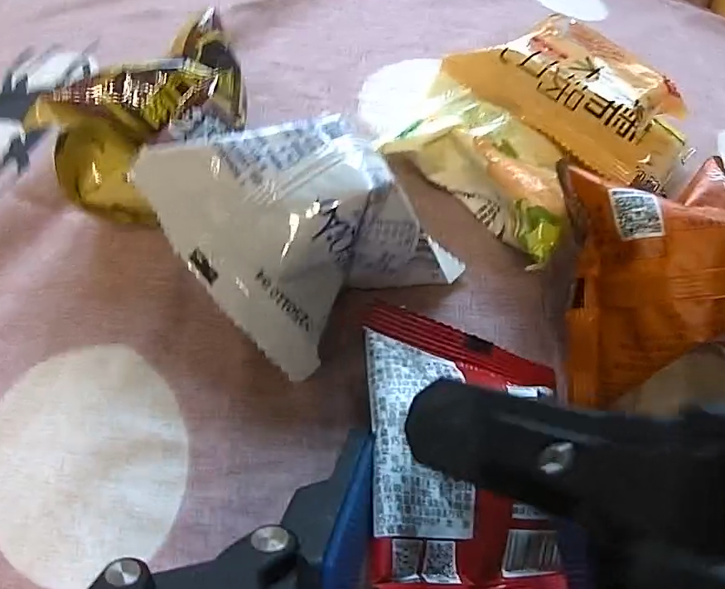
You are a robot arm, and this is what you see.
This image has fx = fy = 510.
Q: Please give distance of the pink dotted bedspread at (84, 461) from the white packet at (275, 220). I need it in centimeters. Number only.
A: 8.4
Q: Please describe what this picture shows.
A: The picture shows several small packets in gold, white, yellow, orange and red wrappers scattered on a pink fabric with pale spots, with parts of a dark gripper in the foreground.
Q: Distance, pixel (287, 112) to the orange packet at (666, 289), in centimeters? Number only.
A: 15.9
Q: Please verify whether the lens is less than 30 centimetres from the white packet at (275, 220).
A: yes
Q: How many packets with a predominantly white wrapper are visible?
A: There is one predominantly white packet.
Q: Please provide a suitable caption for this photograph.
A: A black gripper reaches towards assorted wrapped packets on a pink spotted cloth.
Q: how far away is the pink dotted bedspread at (84, 461) from the camera in this shot
I need it in centimeters. Number only.
A: 12.1
